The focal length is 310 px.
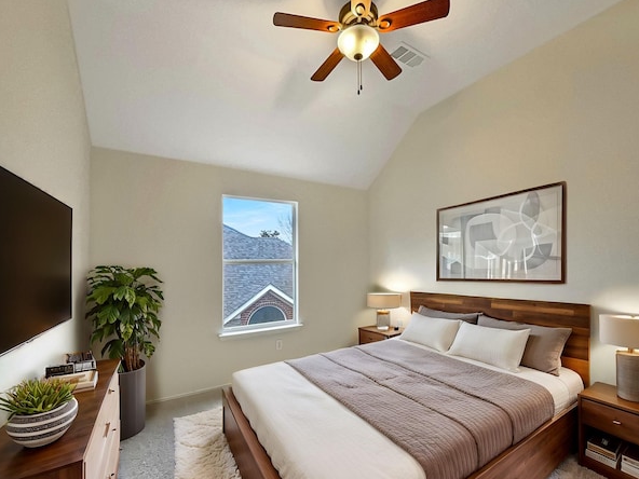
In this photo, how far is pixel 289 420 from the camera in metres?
1.77

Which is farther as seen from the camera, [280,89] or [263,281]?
[263,281]

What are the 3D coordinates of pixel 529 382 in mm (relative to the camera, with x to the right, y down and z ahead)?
(1506, 1023, 2169)

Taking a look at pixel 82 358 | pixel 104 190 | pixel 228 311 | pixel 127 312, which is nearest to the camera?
pixel 82 358

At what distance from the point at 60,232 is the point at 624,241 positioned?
3.90 m

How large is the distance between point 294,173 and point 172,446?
311 cm

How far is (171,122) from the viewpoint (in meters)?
3.09

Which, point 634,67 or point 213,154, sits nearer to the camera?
point 634,67

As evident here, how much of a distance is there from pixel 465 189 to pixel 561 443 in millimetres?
2346

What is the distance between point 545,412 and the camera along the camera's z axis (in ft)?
6.56

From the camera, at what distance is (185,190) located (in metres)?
3.49

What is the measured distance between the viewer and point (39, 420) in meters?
1.16

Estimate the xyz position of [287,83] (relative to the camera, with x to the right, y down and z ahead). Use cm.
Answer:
(-31, -152, 299)

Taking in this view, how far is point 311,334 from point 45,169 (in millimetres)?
3297

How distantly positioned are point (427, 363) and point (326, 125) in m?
2.72

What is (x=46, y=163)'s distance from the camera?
184 cm

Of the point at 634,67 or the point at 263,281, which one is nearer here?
the point at 634,67

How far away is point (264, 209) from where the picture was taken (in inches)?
160

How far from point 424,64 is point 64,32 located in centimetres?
289

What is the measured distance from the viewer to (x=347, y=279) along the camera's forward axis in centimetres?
454

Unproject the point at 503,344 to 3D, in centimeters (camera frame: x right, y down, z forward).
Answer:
(153, 87, 252)

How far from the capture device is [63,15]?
6.75 ft

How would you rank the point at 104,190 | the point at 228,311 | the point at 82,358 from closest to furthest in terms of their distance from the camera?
1. the point at 82,358
2. the point at 104,190
3. the point at 228,311
